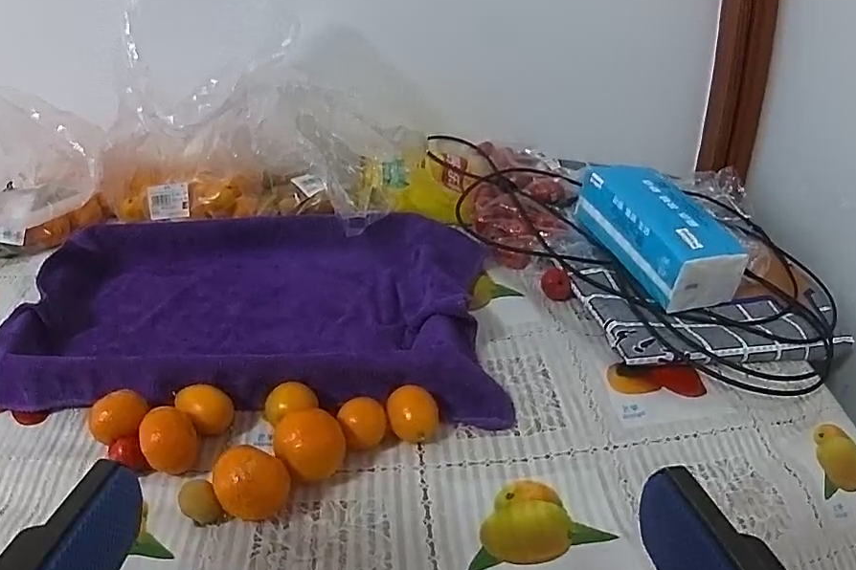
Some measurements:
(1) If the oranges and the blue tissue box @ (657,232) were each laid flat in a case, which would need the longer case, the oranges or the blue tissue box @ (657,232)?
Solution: The blue tissue box
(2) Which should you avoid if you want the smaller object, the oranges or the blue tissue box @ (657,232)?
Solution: The blue tissue box
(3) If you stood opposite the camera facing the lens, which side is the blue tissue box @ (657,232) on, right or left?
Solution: Left
